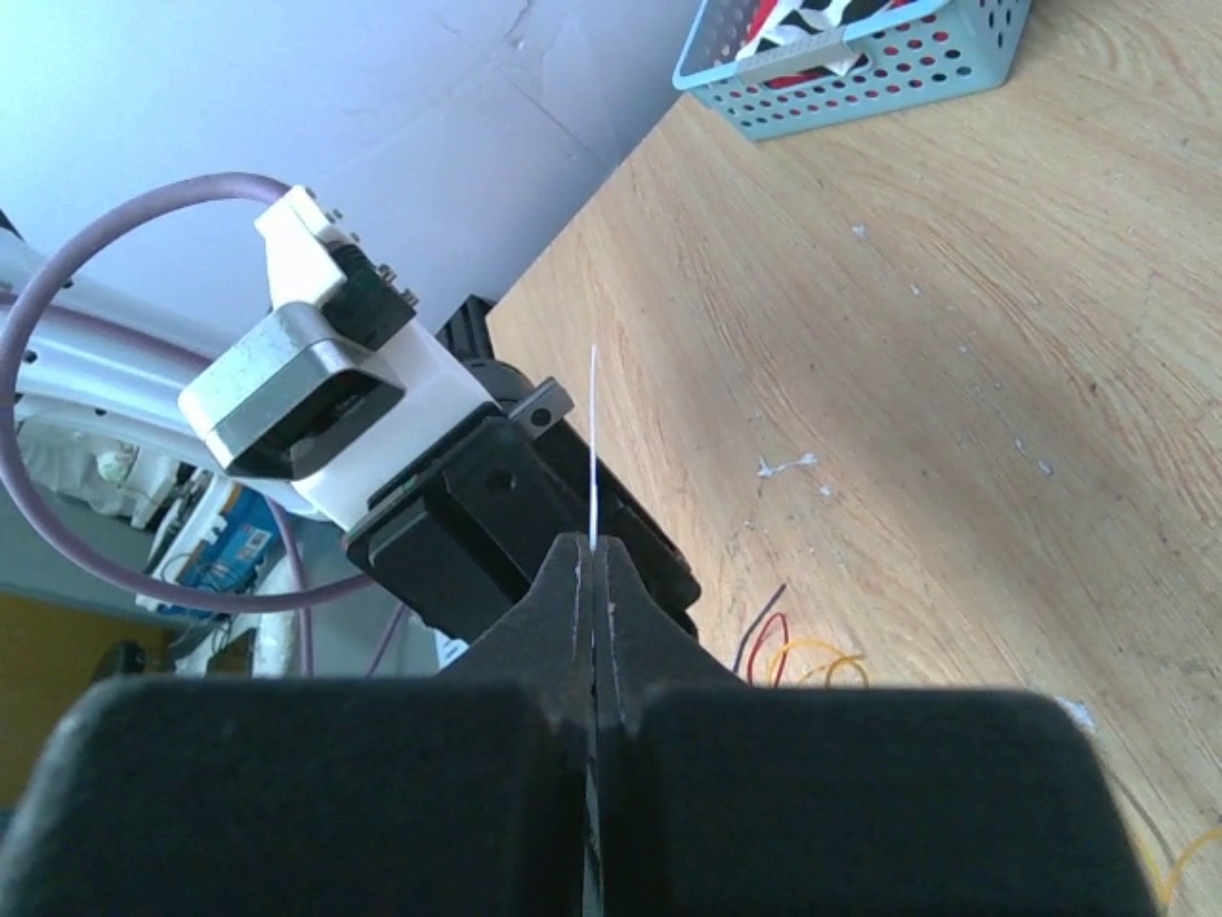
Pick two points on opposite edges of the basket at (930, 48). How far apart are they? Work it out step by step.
True size: about 21.7 cm
Edges: (676, 70), (1009, 70)
Size in pixels = 1009 - 676 = 333 px
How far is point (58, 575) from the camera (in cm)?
330.7
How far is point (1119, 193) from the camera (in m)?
0.36
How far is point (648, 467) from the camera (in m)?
0.53
